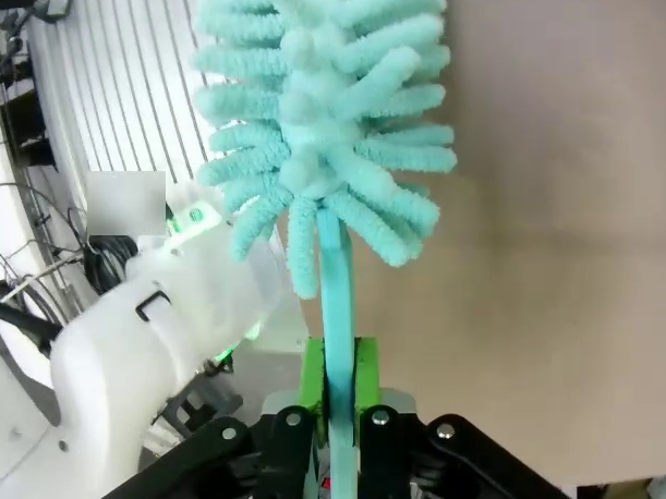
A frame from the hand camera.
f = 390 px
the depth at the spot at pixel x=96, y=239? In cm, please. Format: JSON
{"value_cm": 54.6}
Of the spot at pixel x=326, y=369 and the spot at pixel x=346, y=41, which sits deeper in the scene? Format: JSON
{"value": "spot at pixel x=326, y=369"}
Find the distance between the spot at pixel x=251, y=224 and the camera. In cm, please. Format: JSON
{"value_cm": 11.5}
